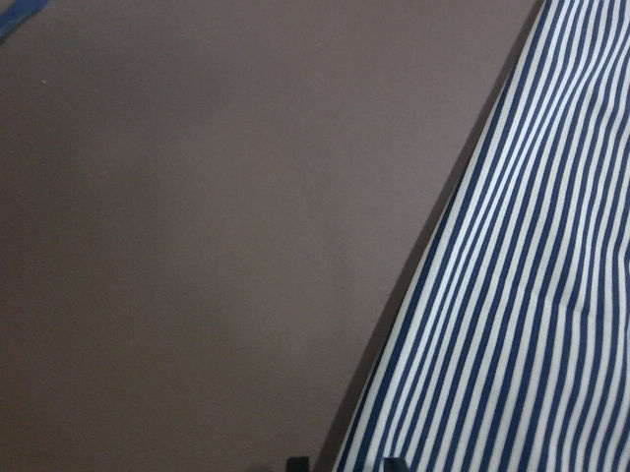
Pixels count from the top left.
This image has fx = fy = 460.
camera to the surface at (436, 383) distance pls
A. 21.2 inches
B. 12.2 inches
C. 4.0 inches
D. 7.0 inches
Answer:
D
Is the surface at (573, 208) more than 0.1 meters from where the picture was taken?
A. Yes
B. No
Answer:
A
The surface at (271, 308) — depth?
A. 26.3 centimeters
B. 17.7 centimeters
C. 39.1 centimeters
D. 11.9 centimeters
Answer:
B
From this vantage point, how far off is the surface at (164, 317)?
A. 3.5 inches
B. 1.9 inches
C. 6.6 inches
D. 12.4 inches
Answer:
C
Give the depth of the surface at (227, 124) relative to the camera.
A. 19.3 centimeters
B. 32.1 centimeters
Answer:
A
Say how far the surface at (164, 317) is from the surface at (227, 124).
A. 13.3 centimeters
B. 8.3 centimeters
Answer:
B
